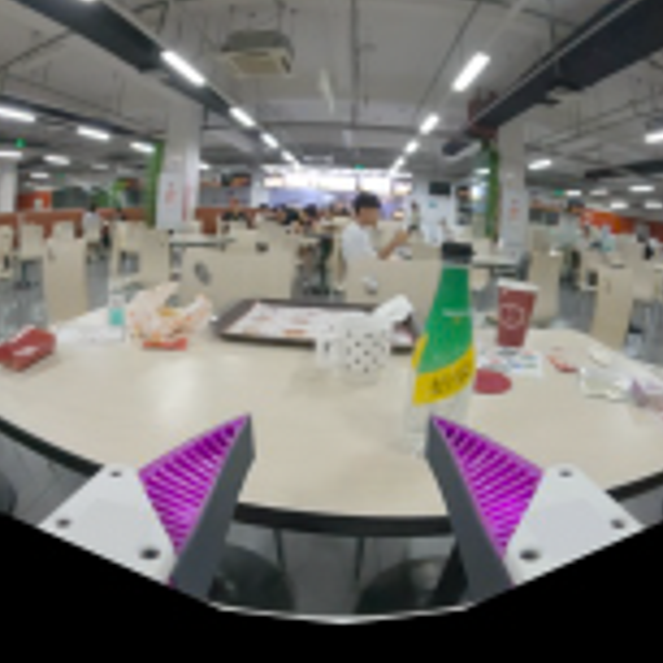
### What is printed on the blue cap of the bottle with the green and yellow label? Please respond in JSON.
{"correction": "The cap of the bottle is black, not blue, and no print can be made out on it."}

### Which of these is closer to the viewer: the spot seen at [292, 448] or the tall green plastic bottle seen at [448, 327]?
The tall green plastic bottle.

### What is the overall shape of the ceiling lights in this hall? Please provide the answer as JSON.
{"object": "ceiling lights", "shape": "long and straight, like narrow bars"}

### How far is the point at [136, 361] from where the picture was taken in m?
Around 0.539 m.

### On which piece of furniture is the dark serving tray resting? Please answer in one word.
Table

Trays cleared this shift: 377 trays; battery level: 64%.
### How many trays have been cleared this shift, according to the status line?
377 trays

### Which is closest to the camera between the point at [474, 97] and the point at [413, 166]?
The point at [474, 97].

